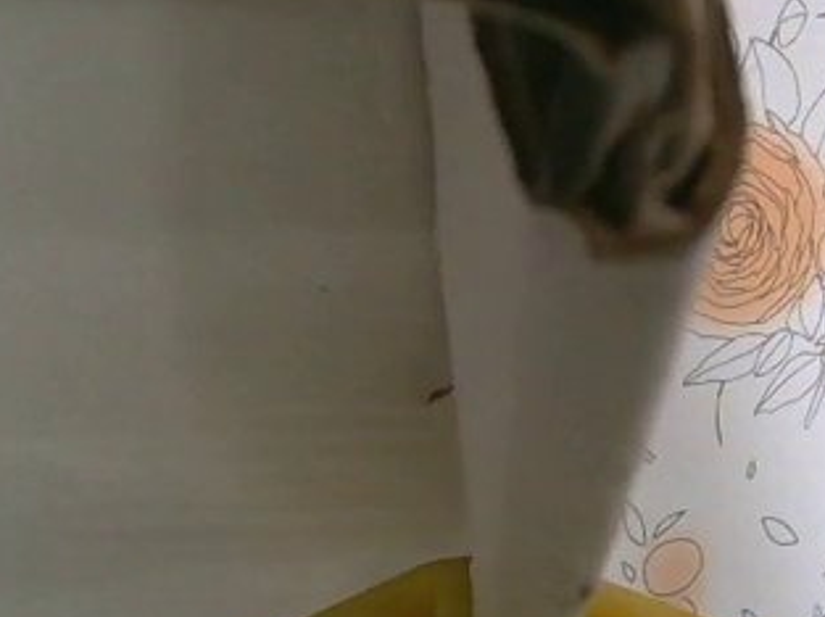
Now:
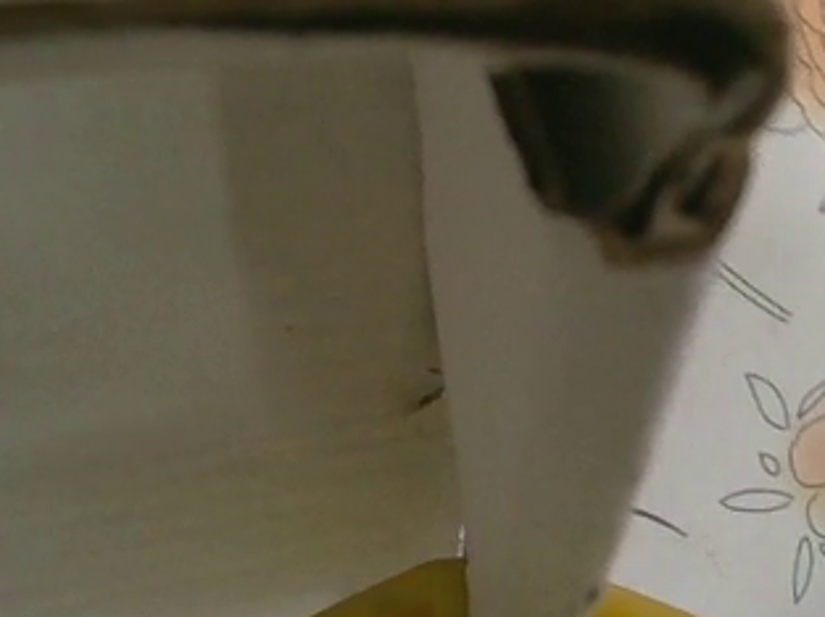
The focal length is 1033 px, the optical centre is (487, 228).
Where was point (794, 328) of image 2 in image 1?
[657, 469]
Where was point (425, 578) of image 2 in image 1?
on the gripper
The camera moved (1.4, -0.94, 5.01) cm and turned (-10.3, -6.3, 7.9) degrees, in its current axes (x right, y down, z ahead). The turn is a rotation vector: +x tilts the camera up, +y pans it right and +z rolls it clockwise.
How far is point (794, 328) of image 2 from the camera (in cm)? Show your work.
Same point in image 1: (657, 469)
Lens distortion: small
Without the rotation = (657, 469) rotated by (10.3, 6.3, -7.9) degrees = (790, 250)
Disparity in y = 250 - 328 = -78 px
Pixels from centre = 250 - 228 = 22 px
Depth = (focal length × move down - pixels from centre × move ahead) / disparity = (1033 × (-0.94) - 22 × 5.01) / (-78) = (-971.02 - 110.22) / (-78) = -1081.24 / (-78) = 13.9 cm
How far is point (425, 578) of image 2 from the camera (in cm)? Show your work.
Same point in image 1: it moves with the camera, so can't triangulate
Depth ≈ 8.7 cm
